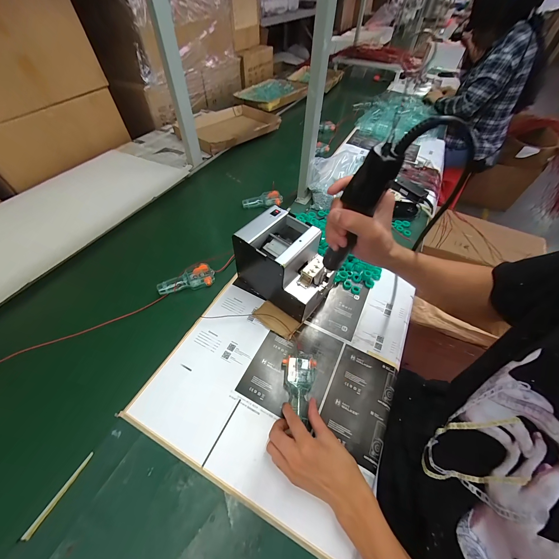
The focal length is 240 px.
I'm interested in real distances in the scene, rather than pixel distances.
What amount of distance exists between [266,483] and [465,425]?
285mm

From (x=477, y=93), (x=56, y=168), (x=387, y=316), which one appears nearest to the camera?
(x=387, y=316)

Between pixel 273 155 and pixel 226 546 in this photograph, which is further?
pixel 273 155

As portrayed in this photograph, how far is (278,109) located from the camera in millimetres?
1241

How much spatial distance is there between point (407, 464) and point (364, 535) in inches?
6.41

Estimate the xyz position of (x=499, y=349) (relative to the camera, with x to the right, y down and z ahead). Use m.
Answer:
(0.319, 0.102, 0.355)

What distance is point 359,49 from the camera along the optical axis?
179.3 cm

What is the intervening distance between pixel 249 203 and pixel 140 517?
0.722m

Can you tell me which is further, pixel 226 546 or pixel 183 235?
pixel 183 235

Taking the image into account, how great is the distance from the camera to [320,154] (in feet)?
3.349

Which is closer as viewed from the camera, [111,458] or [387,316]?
[111,458]

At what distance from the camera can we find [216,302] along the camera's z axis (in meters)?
0.539

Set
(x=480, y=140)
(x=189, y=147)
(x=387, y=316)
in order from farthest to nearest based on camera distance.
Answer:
1. (x=480, y=140)
2. (x=189, y=147)
3. (x=387, y=316)

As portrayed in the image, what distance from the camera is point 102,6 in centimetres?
90.6

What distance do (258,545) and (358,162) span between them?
109.2 cm

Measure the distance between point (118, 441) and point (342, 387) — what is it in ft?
1.242

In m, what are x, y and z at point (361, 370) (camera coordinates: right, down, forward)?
(0.158, 0.176, 0.473)

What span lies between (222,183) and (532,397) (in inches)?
40.58

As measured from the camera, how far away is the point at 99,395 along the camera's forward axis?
72.0 cm

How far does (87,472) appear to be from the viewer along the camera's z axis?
0.366 metres

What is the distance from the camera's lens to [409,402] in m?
0.510

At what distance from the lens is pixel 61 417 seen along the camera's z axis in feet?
2.127

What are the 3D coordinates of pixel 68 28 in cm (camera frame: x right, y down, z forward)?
(-70.2, -83.5, 81.6)
